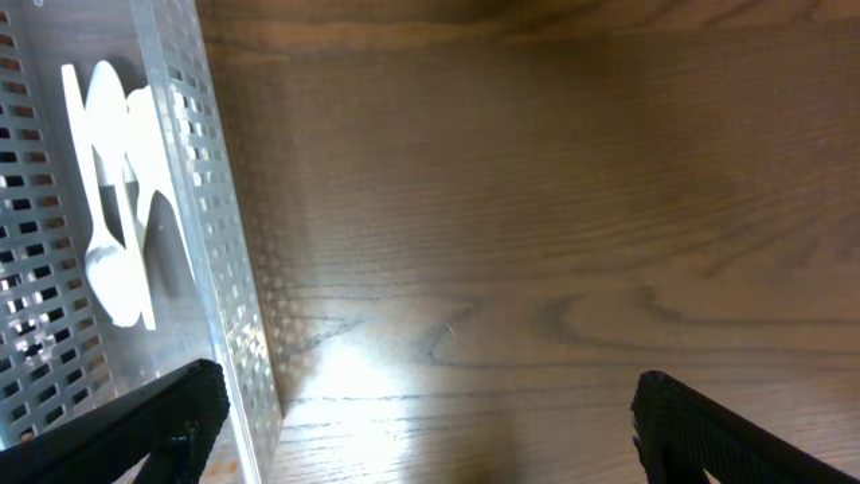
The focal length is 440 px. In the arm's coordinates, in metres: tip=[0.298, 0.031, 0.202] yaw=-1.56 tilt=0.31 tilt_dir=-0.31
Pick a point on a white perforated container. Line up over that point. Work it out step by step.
White perforated container: pixel (75, 360)
Spot straight below the gripper: (396, 250)
Gap right in the picture ≈ -0.201 m
Gap up in the picture ≈ -0.064 m
Picture right, in the arm's axes = (cos(yaw), sin(yaw)) = (cos(-1.56), sin(-1.56)) = (0.011, -1.000)
Picture up, in the arm's axes = (-sin(yaw), cos(yaw)) = (1.000, 0.011)
Move = gap right × picture right + gap up × picture up = -0.201 × (0.011, -1.000) + (-0.064) × (1.000, 0.011) = (-0.066, 0.200) m
Target = tip + move = (0.298, 0.031) + (-0.066, 0.200) = (0.232, 0.231) m
Length of the move = √((-0.066)² + 0.200²) = 0.211 m
Lined up before the move (within 0.02 m)? 0.211 ≥ 0.02, so no
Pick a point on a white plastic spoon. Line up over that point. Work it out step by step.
White plastic spoon: pixel (105, 260)
Spot straight below the gripper: (396, 250)
Gap right in the picture ≈ -0.188 m
Gap up in the picture ≈ -0.003 m
Picture right, in the arm's axes = (cos(yaw), sin(yaw)) = (cos(-1.56), sin(-1.56)) = (0.011, -1.000)
Picture up, in the arm's axes = (-sin(yaw), cos(yaw)) = (1.000, 0.011)
Move = gap right × picture right + gap up × picture up = -0.188 × (0.011, -1.000) + (-0.003) × (1.000, 0.011) = (-0.005, 0.188) m
Target = tip + move = (0.298, 0.031) + (-0.005, 0.188) = (0.293, 0.219) m
Length of the move = √((-0.005)² + 0.188²) = 0.188 m
Lined up before the move (within 0.02 m)? 0.188 ≥ 0.02, so no
